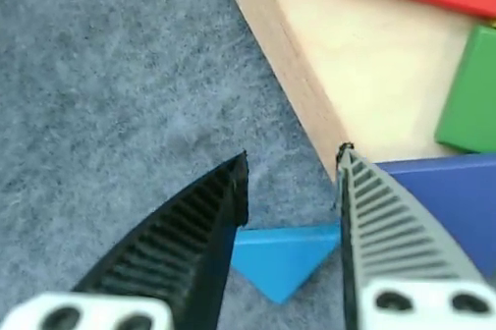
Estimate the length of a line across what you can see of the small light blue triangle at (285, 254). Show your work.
True size ≈ 2.2 cm
Opposite edges: (284, 228), (289, 296)
Size in pixels = √((289 - 284)² + (296 - 228)²) = 68 px
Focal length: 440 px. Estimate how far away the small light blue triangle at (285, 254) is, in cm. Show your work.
Depth = focal length · true size / size in pixels = 440 · 2.2 / 68 = 14.2 cm
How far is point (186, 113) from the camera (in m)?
0.156
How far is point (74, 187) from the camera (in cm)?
16.9
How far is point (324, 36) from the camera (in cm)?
14.1
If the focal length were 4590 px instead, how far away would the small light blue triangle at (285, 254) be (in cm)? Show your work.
Depth = focal length · true size / size in pixels = 4590 · 2.2 / 68 = 148.5 cm
